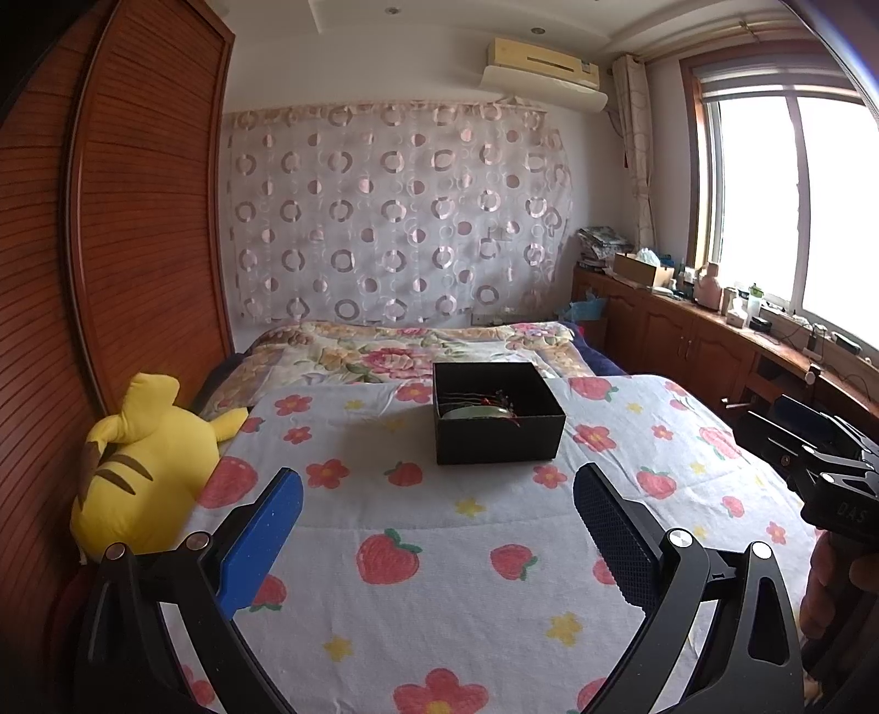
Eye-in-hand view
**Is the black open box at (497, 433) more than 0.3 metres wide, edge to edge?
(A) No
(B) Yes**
A

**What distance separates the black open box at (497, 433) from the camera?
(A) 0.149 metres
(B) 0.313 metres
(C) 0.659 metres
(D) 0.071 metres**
B

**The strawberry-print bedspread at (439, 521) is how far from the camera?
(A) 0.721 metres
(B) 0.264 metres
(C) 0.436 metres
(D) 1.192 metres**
B

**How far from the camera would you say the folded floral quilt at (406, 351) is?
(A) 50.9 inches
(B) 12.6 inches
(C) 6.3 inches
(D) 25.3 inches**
A

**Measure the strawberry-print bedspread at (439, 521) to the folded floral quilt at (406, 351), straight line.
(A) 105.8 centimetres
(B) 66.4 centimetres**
A

